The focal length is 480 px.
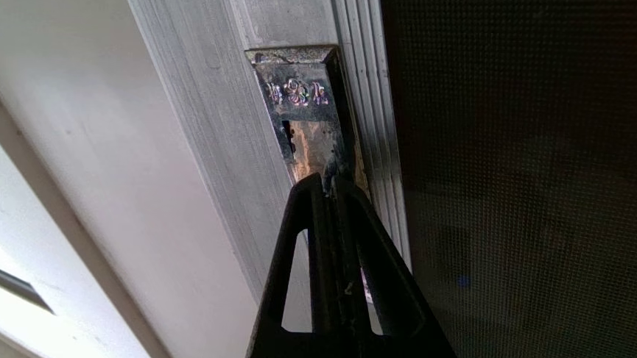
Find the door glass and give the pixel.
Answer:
[551,160]

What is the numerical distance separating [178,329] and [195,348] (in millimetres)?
52

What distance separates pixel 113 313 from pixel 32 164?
1.205 ft

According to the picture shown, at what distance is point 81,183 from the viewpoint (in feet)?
2.352

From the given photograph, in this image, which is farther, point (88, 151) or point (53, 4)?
point (88, 151)

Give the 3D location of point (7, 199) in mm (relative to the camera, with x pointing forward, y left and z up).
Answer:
(835, 560, -37)

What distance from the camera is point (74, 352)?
4.697 feet

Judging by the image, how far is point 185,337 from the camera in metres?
0.927

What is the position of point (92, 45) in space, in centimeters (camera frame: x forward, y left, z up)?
(49.3, 23.4, 13.7)

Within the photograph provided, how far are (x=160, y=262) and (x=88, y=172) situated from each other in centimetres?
17.9

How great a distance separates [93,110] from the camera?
1.870 ft

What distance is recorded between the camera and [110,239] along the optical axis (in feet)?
2.614

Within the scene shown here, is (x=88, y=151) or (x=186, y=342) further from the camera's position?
(x=186, y=342)

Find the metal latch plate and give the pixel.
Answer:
(305, 116)

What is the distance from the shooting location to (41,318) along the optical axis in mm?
1425

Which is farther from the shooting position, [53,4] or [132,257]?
[132,257]

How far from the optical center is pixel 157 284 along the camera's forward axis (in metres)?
0.822

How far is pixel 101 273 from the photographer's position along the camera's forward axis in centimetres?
88.4

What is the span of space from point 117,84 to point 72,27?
0.226ft
